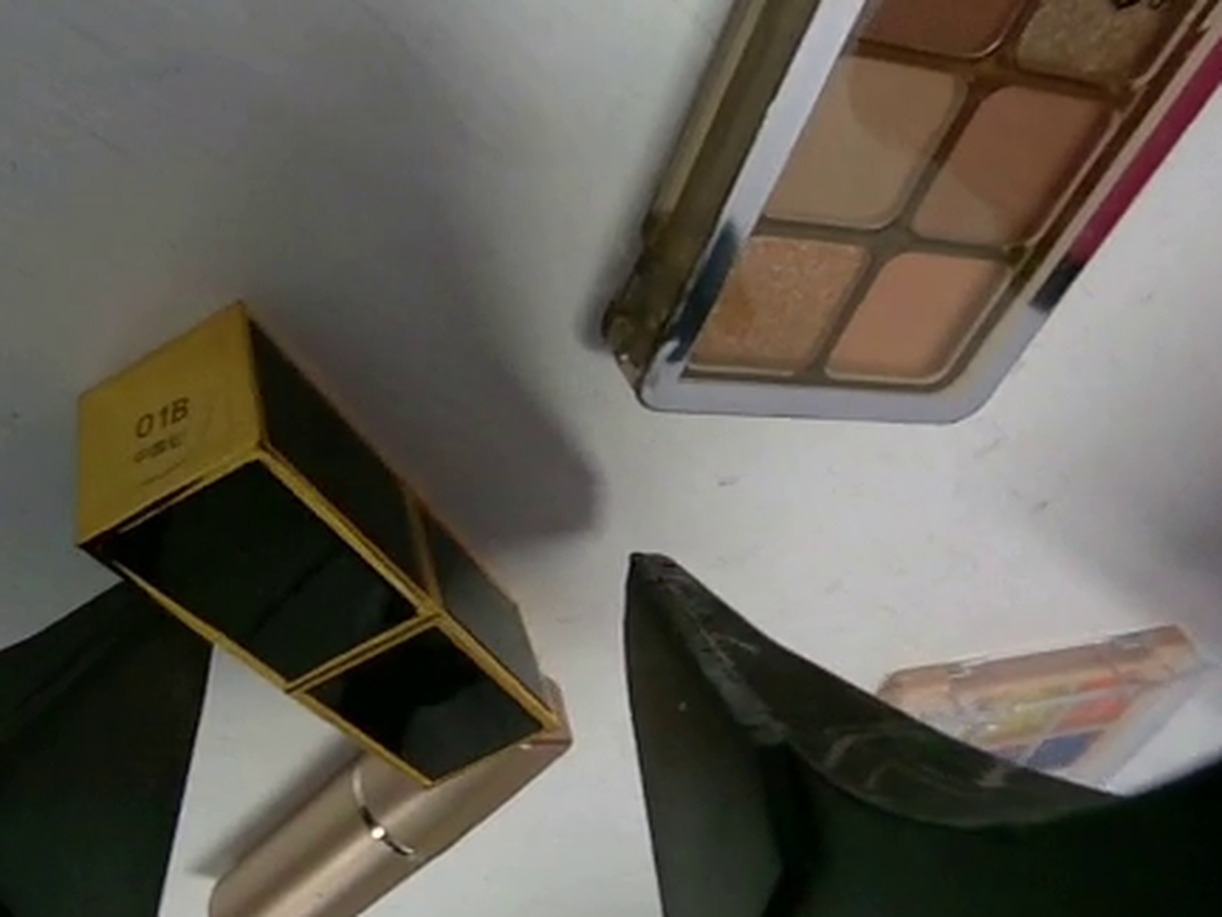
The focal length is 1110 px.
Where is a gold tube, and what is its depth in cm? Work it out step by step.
Location: (371, 828)
Opposite edges: (342, 767), (416, 867)
Apparent size = √((416 − 342)² + (867 − 767)²) = 124 px
True size ≈ 2.1 cm
Distance from the camera = focal length × true size ÷ apparent size = 1110 × 2.1 ÷ 124 = 18.8 cm
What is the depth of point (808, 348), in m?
0.137
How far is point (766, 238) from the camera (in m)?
0.124
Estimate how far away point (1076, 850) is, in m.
0.043
